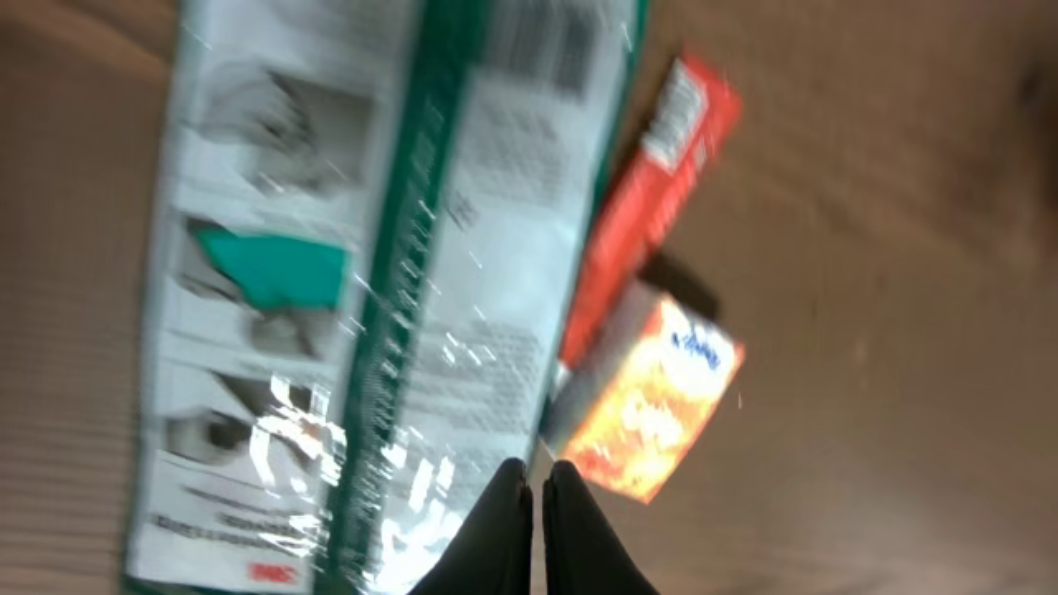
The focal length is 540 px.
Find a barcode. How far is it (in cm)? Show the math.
Pixel: (546, 30)
Edge pixels: (493, 27), (592, 53)
Size in the image = sqrt((592 - 493)^2 + (53 - 27)^2) = 102 px
Real size: about 3.3 cm
Distance = focal length * real size / size in the image = 540 * 3.3 / 102 = 17.5 cm
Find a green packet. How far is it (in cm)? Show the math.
Pixel: (390, 126)
Edge pixels: (150, 276), (566, 312)
Size in the image = sqrt((566 - 150)^2 + (312 - 276)^2) = 418 px
Real size: about 13.3 cm
Distance = focal length * real size / size in the image = 540 * 13.3 / 418 = 17.2 cm
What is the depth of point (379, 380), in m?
0.18
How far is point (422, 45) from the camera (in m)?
0.16
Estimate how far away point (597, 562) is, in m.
0.06
